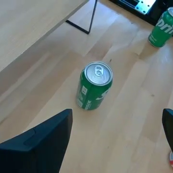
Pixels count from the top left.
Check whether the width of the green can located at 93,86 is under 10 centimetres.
Yep
